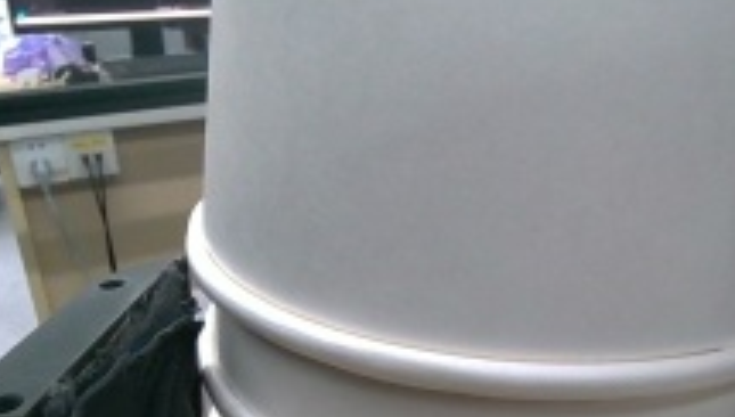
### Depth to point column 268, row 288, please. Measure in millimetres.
Close to 68 mm.

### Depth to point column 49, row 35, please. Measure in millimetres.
Close to 1627 mm.

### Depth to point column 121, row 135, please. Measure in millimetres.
Close to 1417 mm.

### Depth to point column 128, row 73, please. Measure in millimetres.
Close to 1494 mm.

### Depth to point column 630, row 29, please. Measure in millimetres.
Close to 53 mm.

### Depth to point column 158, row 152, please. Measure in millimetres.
Close to 1455 mm.

